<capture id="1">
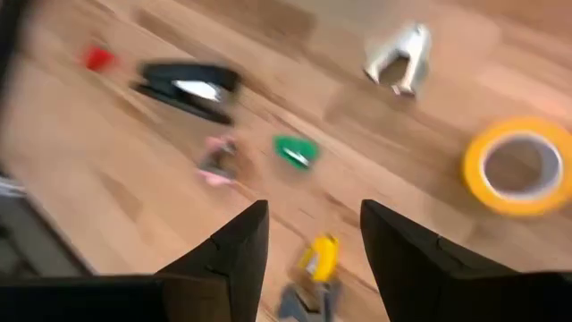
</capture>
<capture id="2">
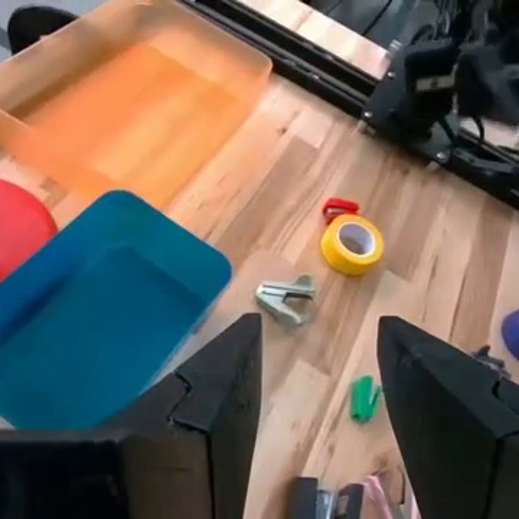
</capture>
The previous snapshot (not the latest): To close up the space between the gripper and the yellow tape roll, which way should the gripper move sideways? right
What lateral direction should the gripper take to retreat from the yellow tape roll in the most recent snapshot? left
